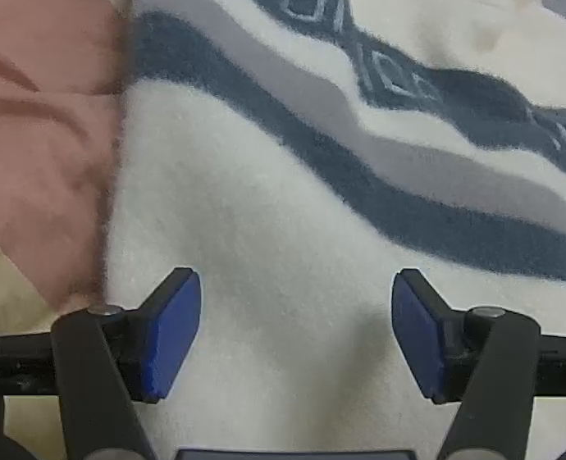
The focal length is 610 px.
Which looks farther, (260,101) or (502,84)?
(502,84)

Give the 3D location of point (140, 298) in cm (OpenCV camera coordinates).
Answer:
(-3.9, 1.9, 16.5)

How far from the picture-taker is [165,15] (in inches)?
8.16

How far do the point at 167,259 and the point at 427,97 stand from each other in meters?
0.194

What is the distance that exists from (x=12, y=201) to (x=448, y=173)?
17.6 cm

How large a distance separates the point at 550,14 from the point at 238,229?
44.5 cm

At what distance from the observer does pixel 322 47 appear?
0.258 meters

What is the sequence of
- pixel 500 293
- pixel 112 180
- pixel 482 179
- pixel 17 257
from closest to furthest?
pixel 17 257, pixel 112 180, pixel 500 293, pixel 482 179

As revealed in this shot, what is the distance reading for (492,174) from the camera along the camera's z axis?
266 millimetres

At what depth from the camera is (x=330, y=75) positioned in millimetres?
248

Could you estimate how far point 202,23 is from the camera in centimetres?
21.4

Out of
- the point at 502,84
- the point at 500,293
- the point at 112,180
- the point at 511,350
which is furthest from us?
the point at 502,84

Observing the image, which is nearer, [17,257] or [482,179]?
[17,257]

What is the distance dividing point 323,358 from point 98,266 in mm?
79

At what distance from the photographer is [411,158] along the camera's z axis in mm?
255

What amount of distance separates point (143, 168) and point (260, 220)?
3.8cm

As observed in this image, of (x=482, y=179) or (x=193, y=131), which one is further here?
(x=482, y=179)

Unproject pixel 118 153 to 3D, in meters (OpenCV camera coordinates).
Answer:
(-0.054, -0.024, 0.197)

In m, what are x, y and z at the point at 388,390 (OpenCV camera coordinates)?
(0.028, 0.044, 0.160)

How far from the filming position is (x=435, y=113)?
0.289 metres

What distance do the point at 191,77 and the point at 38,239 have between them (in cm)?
7.1

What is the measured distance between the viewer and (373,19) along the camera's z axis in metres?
0.352

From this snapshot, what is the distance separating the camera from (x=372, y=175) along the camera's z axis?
23.4 cm
